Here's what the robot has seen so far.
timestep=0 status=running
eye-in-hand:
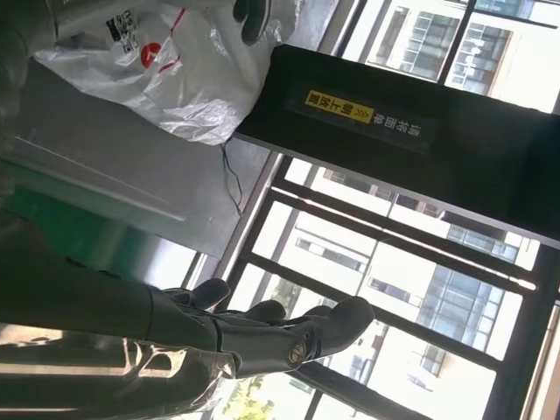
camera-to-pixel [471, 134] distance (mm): 441
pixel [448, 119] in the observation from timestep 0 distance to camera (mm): 451
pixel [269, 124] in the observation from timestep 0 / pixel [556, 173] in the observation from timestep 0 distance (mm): 333
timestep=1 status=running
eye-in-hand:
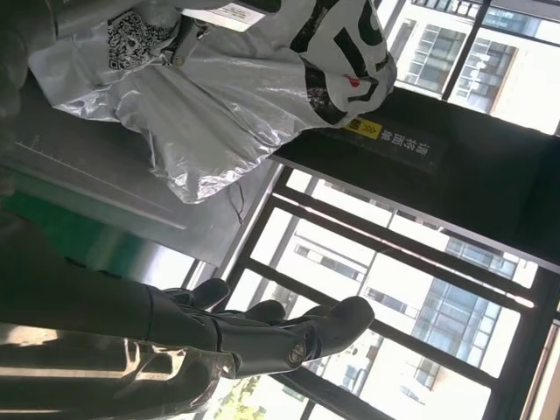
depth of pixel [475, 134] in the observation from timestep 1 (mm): 442
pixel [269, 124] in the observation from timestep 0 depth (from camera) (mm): 502
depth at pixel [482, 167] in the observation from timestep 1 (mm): 431
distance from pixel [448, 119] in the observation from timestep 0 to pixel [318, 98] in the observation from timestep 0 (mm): 160
